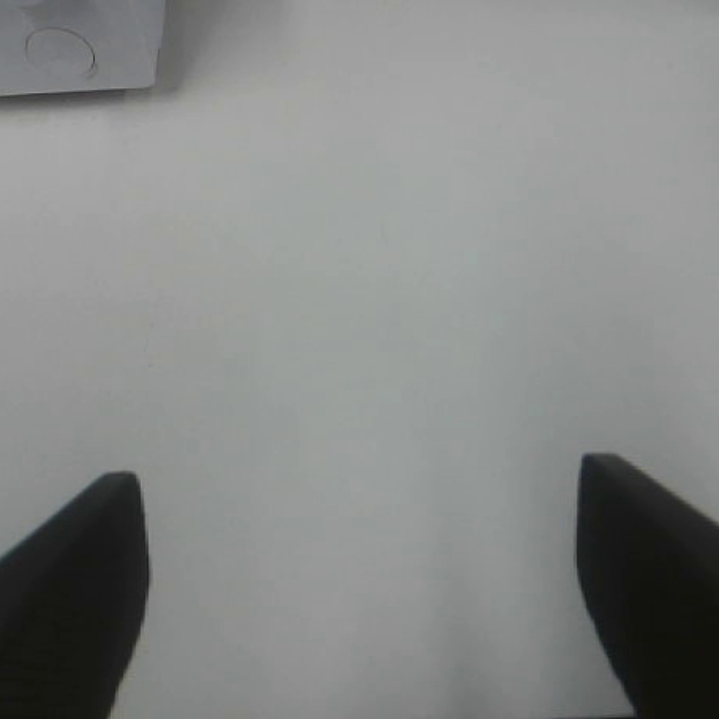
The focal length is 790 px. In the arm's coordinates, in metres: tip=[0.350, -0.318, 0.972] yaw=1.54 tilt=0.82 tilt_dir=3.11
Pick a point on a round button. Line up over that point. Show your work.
Round button: at (57, 51)
Where the gripper would land: (333, 637)
Error right in the image ~ -0.155 m
Error up in the image ~ 0.300 m
Image right, in the arm's axes = (cos(yaw), sin(yaw)) = (cos(1.54), sin(1.54)) = (0.031, 1.000)
Image up, in the arm's axes = (-sin(yaw), cos(yaw)) = (-1.000, 0.031)
Move = error right * image right + error up * image up = -0.155 * (0.031, 1.000) + 0.300 * (-1.000, 0.031) = (-0.305, -0.146) m
New position = tip + move = (0.350, -0.318) + (-0.305, -0.146) = (0.045, -0.464) m
Length of the move = sqrt((-0.305)**2 + (-0.146)**2) = 0.338 m
Lined up to begin with (within 0.02 m)? 0.338 >= 0.02, so no
